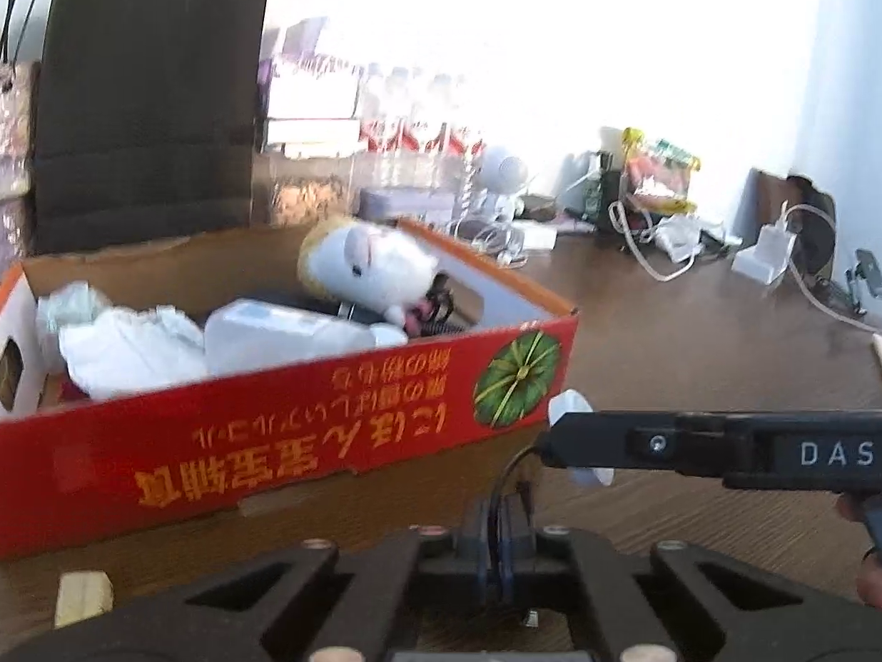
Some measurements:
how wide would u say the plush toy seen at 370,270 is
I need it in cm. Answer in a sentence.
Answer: I'd estimate 4.9 centimeters.
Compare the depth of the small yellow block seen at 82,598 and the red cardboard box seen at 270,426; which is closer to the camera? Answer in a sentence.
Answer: The small yellow block is closest.
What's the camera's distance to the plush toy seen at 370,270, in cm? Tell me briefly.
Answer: Estimated at 29.6 centimeters.
